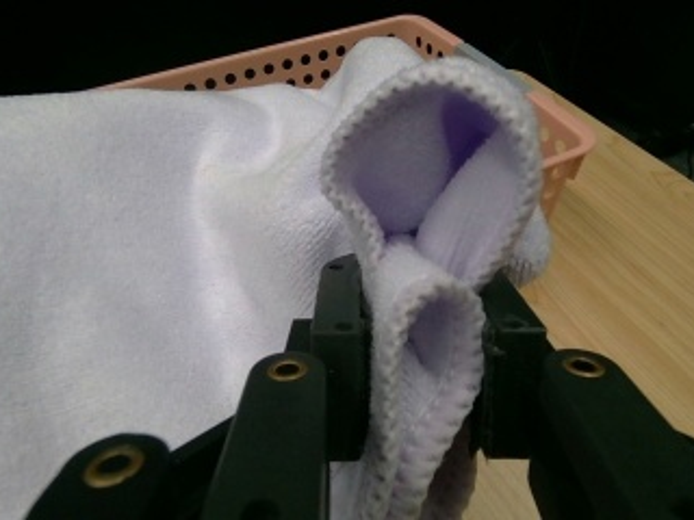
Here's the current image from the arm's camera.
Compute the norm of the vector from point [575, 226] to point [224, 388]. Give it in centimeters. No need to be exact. Somewhere around 27 cm.
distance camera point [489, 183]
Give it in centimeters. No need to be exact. It's about 8 cm away.
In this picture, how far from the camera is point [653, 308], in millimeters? About 279 mm.
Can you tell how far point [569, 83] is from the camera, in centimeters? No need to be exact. Point [569, 83] sits about 135 cm away.
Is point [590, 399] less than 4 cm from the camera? No.
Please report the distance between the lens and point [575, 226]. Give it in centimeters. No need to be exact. About 33 cm from the camera.
